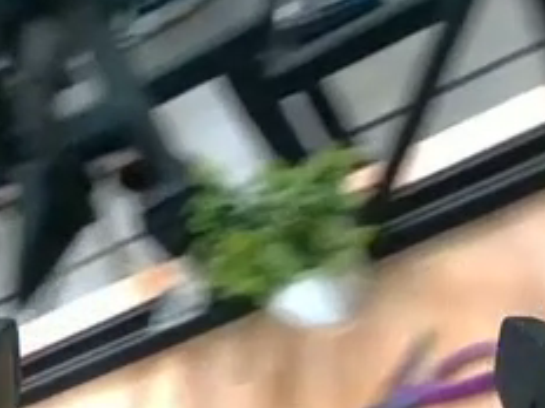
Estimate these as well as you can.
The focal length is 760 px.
Prompt: How much farther off is point 221,106 than point 81,188?
Response: about 77.1 centimetres

Prompt: Let me know the depth of point 299,5.
Response: about 120.1 centimetres

Prompt: how far away is point 337,263 from the camera in this shot
Response: about 59.6 centimetres

Prompt: What is the distance between the camera and point 167,406?
Response: about 68.6 centimetres

Prompt: Which of point 487,402 and point 301,303 is at the greater distance from the camera?
Response: point 301,303

